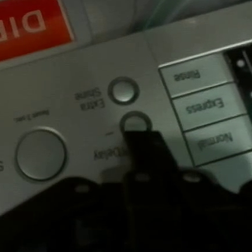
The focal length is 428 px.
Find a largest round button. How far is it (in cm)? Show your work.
Pixel: (41, 154)
Edge pixels: (14, 156), (66, 154)
Apparent size = sqrt((66 - 14)^2 + (156 - 154)^2) = 52 px
Actual size ≈ 2.2 cm
Distance from the camera = focal length * actual size / apparent size = 428 * 2.2 / 52 = 18.1 cm
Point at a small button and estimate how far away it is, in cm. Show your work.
Pixel: (123, 91)
Edge pixels: (108, 91), (139, 91)
Apparent size = 139 - 108 = 31 px
Actual size ≈ 1.3 cm
Distance from the camera = focal length * actual size / apparent size = 428 * 1.3 / 31 = 17.9 cm
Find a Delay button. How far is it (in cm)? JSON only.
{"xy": [135, 120], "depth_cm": 18.0}
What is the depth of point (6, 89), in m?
0.189
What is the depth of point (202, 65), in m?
0.186
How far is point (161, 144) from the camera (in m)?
0.155
